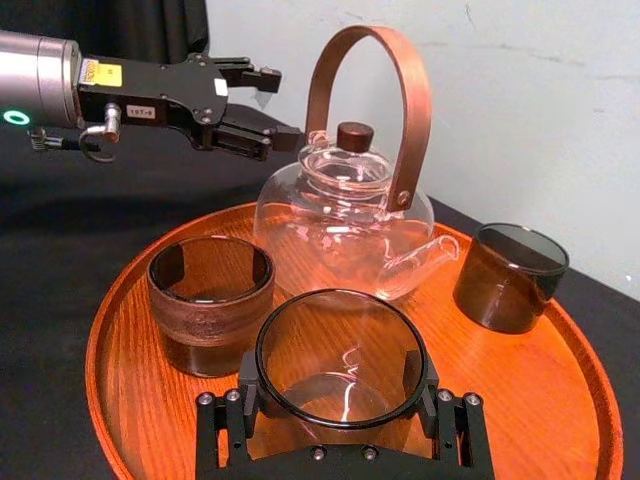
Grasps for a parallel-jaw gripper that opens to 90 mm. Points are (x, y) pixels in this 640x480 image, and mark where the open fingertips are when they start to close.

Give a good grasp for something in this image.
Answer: [[452, 255], [568, 300]]

